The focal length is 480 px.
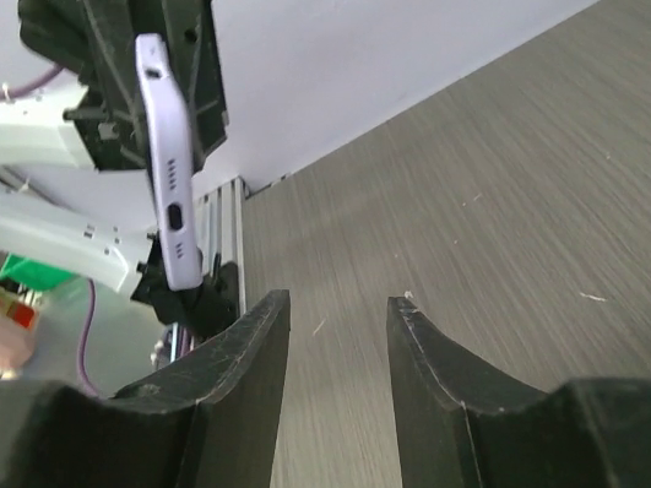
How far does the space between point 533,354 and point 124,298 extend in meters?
0.662

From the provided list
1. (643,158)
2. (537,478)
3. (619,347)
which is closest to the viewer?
(537,478)

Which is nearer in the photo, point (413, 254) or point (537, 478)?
point (537, 478)

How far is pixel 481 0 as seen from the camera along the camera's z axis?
2.358ft

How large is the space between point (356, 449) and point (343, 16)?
0.593m

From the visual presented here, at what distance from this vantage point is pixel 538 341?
0.427 metres

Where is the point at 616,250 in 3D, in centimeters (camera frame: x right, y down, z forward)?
(27.5, 0.6, 44.1)

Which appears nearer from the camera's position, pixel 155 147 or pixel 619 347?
pixel 155 147

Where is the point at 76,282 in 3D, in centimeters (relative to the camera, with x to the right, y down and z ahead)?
(-48.1, 7.5, 94.4)

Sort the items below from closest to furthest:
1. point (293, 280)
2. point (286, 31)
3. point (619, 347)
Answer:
point (619, 347), point (293, 280), point (286, 31)

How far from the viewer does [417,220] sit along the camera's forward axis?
1.952 feet

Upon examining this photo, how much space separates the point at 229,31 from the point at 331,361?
497 mm

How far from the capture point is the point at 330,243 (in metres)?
0.650

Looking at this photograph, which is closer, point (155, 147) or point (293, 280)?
point (155, 147)

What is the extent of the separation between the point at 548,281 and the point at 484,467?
0.450 m

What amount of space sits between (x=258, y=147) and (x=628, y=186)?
0.577 meters

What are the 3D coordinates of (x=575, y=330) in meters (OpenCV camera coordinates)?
(0.222, 0.077, 0.415)

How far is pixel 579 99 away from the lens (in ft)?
1.906

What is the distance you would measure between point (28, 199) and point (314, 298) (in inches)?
12.95

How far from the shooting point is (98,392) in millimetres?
700

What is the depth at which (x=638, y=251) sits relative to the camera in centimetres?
42.9

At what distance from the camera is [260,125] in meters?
0.817

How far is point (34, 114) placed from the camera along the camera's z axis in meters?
0.399
